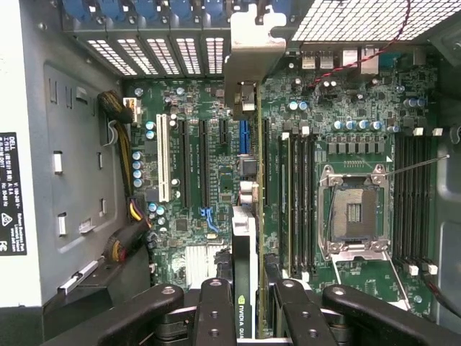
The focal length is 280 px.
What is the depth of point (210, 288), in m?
0.106
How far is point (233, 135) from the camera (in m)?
0.291
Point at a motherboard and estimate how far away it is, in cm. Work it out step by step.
Position in the image: (336, 135)
Opposite edges: (135, 188), (434, 184)
Size in the image = sqrt((434 - 135)^2 + (188 - 184)^2) = 299 px
Real size: about 31.6 cm
Distance = focal length * real size / size in the image = 280 * 31.6 / 299 = 29.6 cm
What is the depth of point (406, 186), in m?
0.296
